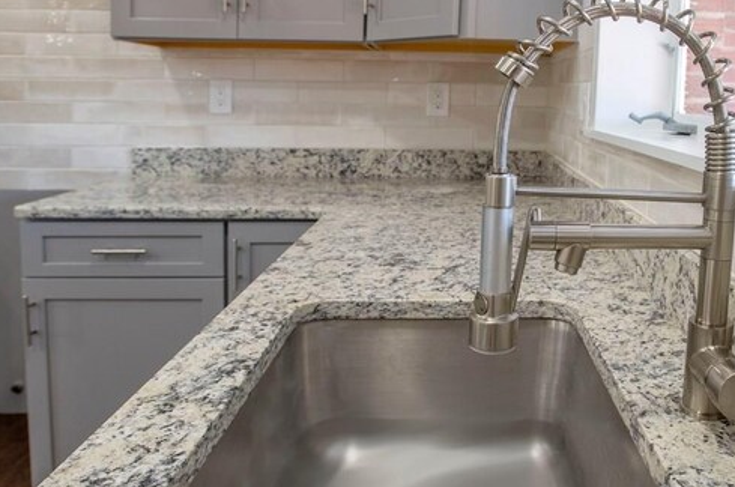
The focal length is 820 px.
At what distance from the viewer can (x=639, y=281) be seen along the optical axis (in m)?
1.24

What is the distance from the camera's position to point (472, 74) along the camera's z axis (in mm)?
2772

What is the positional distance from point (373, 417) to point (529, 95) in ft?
6.03

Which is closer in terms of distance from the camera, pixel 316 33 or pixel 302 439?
pixel 302 439

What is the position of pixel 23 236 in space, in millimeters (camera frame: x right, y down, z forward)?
(-888, -17, 2162)

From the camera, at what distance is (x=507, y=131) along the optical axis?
2.26 ft

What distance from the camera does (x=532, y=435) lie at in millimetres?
1171

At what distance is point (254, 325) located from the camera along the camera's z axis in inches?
41.1

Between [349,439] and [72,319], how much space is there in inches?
50.1

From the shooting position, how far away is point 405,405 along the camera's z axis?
1.20m

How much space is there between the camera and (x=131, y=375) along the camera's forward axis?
2.20 metres

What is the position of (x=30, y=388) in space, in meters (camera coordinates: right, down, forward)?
(-0.88, 0.38, 2.18)

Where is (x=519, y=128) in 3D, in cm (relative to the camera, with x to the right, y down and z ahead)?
(52, -39, 279)

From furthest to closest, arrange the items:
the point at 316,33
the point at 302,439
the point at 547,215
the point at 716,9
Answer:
the point at 316,33, the point at 547,215, the point at 716,9, the point at 302,439

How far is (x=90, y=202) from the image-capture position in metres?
2.23

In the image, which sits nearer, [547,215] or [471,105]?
[547,215]

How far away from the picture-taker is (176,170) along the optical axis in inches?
111

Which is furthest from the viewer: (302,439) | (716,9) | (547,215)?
(547,215)

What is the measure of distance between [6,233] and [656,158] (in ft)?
7.58

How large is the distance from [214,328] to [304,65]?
1899 millimetres

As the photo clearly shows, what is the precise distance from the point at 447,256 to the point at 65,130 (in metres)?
1.80

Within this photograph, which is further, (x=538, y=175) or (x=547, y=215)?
(x=538, y=175)

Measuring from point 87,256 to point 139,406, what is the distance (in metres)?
1.50
